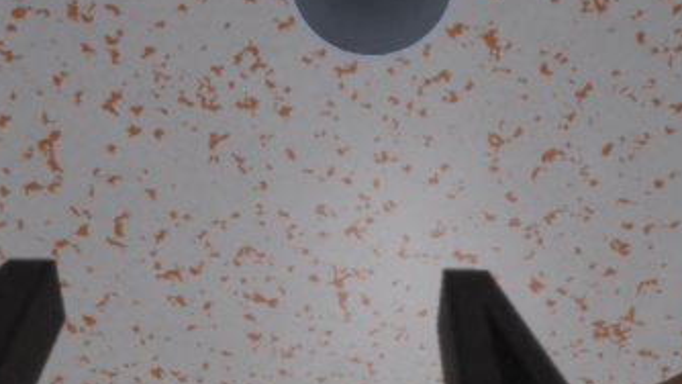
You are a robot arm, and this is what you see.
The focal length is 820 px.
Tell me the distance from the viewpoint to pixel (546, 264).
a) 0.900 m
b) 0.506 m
b) 0.506 m
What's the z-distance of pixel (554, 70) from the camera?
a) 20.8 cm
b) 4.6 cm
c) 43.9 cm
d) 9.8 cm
c) 43.9 cm
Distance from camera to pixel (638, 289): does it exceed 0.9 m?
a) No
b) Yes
a) No
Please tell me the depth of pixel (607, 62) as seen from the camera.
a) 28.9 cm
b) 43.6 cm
b) 43.6 cm
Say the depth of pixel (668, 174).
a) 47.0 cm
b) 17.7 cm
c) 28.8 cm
a) 47.0 cm
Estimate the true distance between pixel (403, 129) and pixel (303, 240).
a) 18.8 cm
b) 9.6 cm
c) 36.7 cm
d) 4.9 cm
b) 9.6 cm
